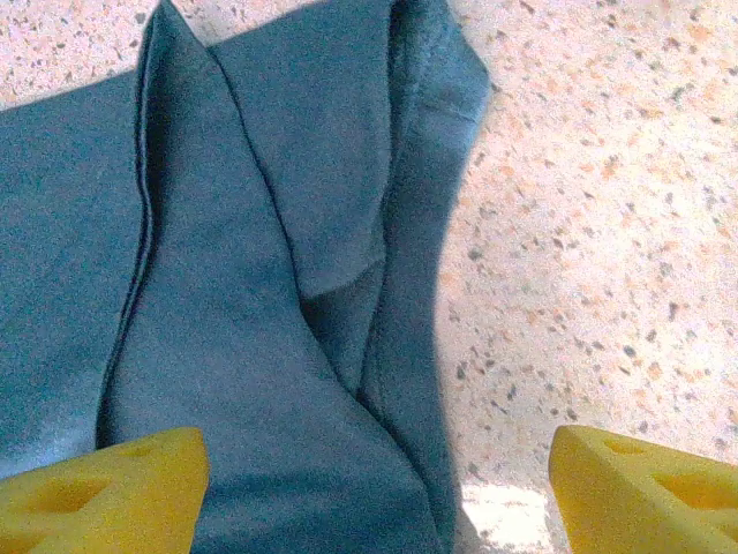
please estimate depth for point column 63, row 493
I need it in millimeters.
72 millimeters, roughly.
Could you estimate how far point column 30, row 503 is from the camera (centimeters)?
About 6.6 centimeters from the camera.
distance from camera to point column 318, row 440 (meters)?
Estimated at 0.143 meters.
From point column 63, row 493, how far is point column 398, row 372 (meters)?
Close to 0.092 meters.
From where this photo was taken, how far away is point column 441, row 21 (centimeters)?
Point column 441, row 21 sits about 12.8 centimeters away.
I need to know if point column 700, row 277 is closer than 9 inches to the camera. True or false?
true
